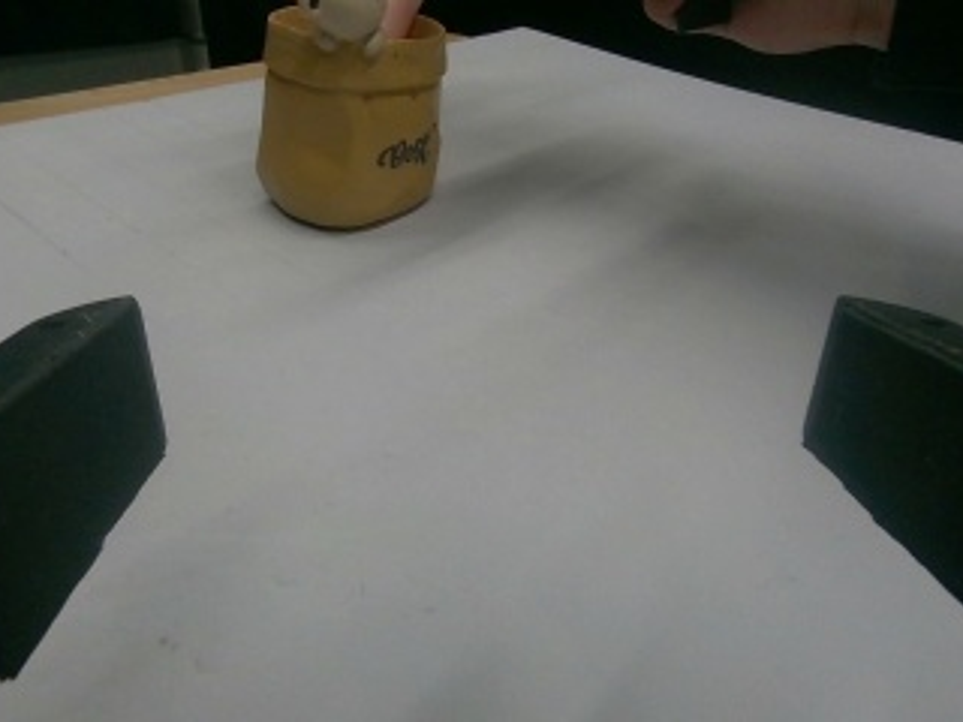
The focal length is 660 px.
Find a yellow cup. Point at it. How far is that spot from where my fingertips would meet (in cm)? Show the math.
Where the fingertips would meet: pixel (481, 333), depth ≈ 10.8 cm
Yellow cup: pixel (350, 142), depth ≈ 26.5 cm
Forward = object depth − fingertip depth = 26.5 − 10.8 = 15.7 cm
Right of the fingertips ≈ -4.6 cm
Down from the fingertips ≈ -8.4 cm
Total distance = √(forward² + right² + down²) = √(15.7² + (-4.6)² + (-8.4)²) = 18.4 cm
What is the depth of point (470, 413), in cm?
20.5
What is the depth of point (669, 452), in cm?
20.0
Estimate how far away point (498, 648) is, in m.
0.145
